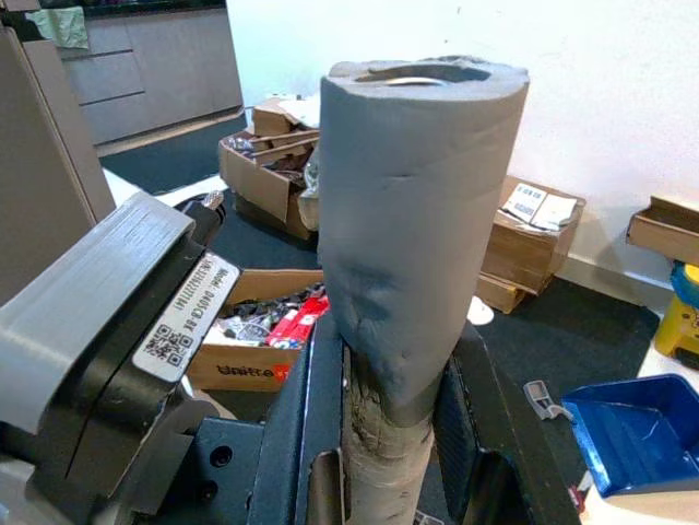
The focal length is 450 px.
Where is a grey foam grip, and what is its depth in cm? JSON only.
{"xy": [418, 133], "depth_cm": 5.4}
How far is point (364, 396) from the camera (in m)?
0.082
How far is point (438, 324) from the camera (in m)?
0.069
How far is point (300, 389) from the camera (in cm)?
7.1
